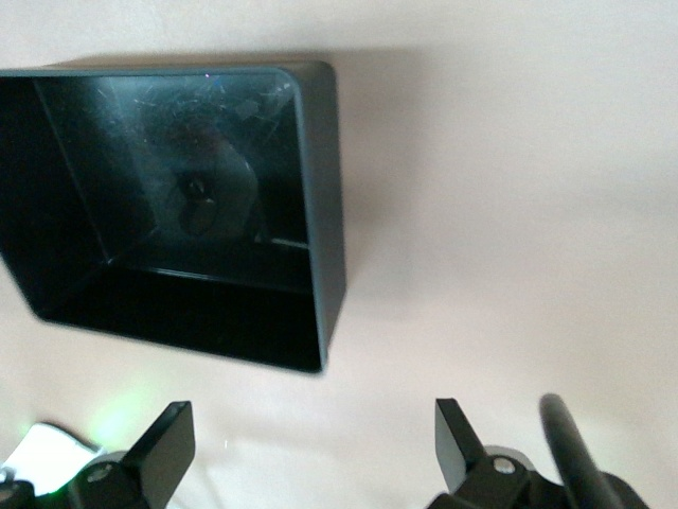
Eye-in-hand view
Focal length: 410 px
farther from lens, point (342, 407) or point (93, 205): Point (342, 407)
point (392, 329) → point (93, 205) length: 339 mm
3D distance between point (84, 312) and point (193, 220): 134 mm
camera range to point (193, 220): 406 mm
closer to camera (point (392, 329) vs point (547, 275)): Point (547, 275)
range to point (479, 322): 386 mm
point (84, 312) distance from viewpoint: 388 mm
